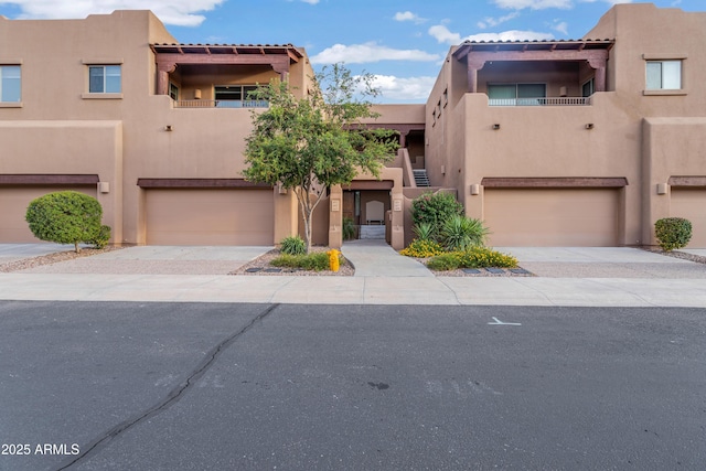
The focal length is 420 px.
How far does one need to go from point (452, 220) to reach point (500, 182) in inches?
127

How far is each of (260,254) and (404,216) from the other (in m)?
5.89

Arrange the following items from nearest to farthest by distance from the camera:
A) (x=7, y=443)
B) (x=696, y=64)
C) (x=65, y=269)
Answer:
(x=7, y=443) < (x=65, y=269) < (x=696, y=64)

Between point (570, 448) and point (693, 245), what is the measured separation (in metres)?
17.3

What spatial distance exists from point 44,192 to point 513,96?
20.1m

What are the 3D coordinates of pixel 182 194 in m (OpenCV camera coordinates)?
(-6.87, -1.64, 16.81)

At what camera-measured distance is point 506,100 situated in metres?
17.2

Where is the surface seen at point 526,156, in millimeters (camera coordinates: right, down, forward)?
(6720, -3072, 16141)

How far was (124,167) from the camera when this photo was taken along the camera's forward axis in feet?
53.9

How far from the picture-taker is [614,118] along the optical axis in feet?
52.2

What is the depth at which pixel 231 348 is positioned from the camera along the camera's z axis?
5.12 meters

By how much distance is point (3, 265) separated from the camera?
11.3m

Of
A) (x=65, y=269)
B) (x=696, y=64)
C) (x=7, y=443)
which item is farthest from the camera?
(x=696, y=64)

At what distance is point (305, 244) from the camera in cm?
1449

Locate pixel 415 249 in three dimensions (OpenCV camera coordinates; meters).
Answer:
(2.11, 0.49, 14.15)

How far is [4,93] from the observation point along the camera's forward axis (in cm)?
1667

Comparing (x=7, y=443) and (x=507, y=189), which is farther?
(x=507, y=189)

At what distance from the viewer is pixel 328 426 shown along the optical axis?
329 centimetres

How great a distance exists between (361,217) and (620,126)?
17.2 metres

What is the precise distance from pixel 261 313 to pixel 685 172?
16753 mm

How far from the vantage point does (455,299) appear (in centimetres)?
786

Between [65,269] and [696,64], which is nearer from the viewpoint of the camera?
[65,269]

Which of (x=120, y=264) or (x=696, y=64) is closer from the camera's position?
(x=120, y=264)
